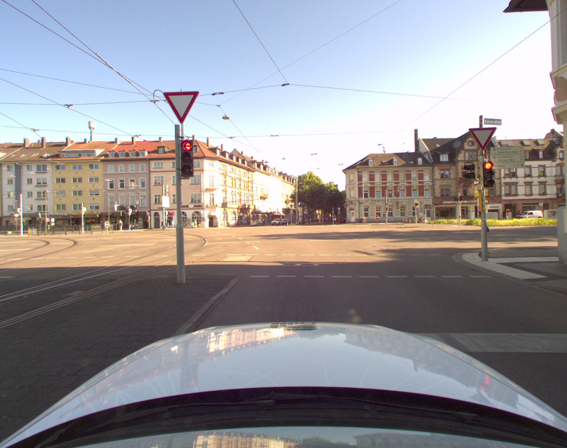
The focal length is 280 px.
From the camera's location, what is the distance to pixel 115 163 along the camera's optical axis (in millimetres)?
58934

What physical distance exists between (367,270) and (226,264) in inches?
160

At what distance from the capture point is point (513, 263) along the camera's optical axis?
8131 millimetres

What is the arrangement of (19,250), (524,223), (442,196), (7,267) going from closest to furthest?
1. (7,267)
2. (19,250)
3. (524,223)
4. (442,196)

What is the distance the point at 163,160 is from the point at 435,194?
56059 mm

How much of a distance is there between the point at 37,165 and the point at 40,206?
27.9ft

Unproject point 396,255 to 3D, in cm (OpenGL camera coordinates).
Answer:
(420, -115, -1041)

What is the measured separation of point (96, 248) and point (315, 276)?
12.9m

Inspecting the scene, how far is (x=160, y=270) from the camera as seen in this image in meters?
8.07

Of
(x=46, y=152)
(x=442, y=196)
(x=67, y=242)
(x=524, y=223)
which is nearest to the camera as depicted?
(x=67, y=242)

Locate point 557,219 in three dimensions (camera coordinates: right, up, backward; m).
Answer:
(7.47, 0.12, -7.52)

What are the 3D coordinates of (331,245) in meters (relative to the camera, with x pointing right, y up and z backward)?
(2.40, -1.03, -13.99)

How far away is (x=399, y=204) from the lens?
56483mm

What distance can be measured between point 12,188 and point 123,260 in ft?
234

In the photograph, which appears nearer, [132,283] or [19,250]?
[132,283]

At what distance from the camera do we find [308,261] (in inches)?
362

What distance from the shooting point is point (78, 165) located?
195ft

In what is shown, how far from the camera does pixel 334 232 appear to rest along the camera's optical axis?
2354 cm

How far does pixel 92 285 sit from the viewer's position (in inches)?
251

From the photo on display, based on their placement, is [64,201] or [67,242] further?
[64,201]

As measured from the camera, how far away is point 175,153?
6.34 metres

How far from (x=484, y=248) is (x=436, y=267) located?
565 centimetres

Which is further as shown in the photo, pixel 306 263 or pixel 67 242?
pixel 67 242
